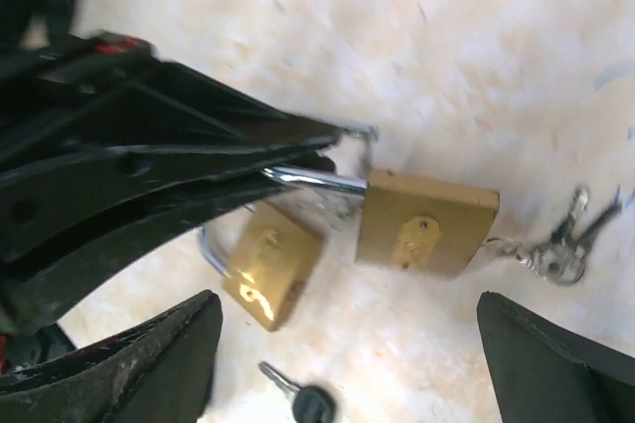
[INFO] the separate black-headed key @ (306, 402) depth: 26 centimetres
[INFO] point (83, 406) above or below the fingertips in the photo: below
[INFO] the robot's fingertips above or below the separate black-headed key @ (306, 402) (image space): above
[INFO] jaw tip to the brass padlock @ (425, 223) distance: 4 centimetres
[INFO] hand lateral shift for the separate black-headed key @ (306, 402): left: 3 centimetres
